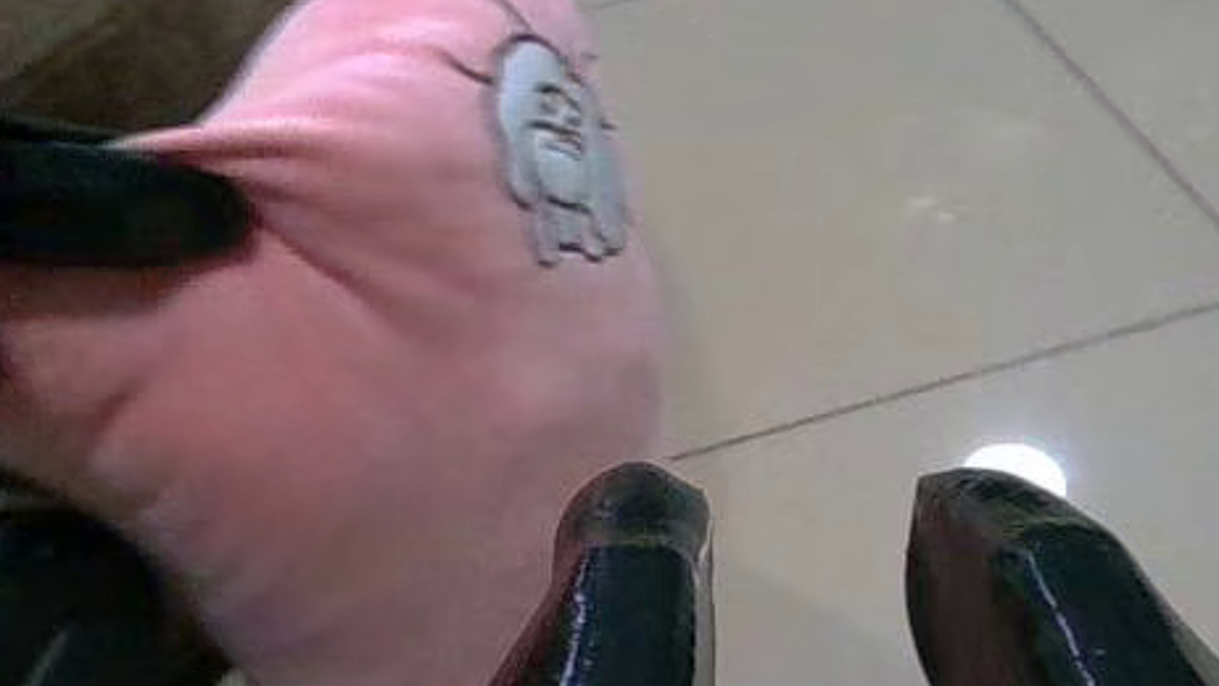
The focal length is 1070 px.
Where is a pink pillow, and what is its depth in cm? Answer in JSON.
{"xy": [349, 420], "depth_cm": 32.9}
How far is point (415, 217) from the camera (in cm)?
32.2
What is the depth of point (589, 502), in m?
0.090
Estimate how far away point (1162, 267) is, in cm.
72.6
